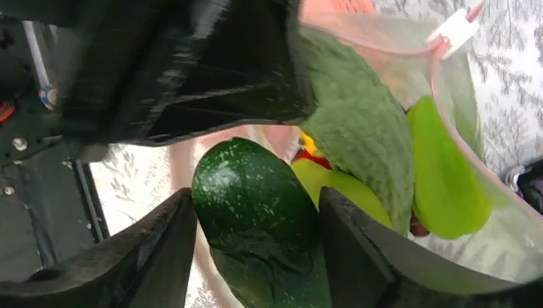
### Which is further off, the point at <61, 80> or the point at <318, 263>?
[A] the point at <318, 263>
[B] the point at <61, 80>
[A] the point at <318, 263>

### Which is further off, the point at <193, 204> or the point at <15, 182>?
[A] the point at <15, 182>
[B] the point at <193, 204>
[A] the point at <15, 182>

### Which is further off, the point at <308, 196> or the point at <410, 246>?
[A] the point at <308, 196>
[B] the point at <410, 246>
[A] the point at <308, 196>

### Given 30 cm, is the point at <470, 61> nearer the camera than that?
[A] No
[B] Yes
[A] No

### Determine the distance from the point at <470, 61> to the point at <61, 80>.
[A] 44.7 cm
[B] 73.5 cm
[A] 44.7 cm

